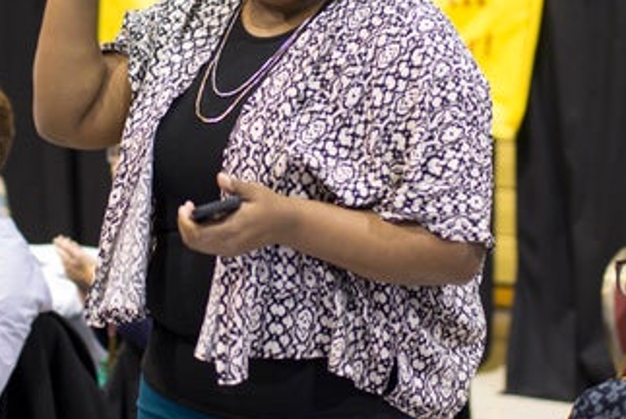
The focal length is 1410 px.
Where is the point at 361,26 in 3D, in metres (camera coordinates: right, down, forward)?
(0.06, -0.22, 1.71)

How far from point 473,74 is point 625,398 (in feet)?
1.42

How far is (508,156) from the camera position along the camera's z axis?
6.73 m

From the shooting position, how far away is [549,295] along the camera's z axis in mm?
6526

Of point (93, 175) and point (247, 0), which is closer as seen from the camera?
point (247, 0)

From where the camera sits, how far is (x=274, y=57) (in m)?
1.75

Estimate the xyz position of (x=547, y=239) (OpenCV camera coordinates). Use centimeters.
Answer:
(106, 13, 652)

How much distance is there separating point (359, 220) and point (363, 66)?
20 cm

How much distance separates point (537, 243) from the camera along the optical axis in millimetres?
6525

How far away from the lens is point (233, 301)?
5.43 ft

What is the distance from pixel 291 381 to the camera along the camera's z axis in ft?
5.60

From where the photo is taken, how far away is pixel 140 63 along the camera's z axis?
1.89 meters

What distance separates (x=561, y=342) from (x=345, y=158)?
4.96m

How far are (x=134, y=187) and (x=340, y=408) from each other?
38cm

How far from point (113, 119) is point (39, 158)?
5.53 metres

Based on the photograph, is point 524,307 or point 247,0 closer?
point 247,0

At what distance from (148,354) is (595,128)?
15.6 feet

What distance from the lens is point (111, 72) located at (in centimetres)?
190

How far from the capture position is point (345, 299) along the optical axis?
1688 millimetres

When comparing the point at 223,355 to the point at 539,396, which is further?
the point at 539,396

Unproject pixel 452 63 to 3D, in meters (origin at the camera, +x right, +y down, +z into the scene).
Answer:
(0.16, -0.17, 1.67)
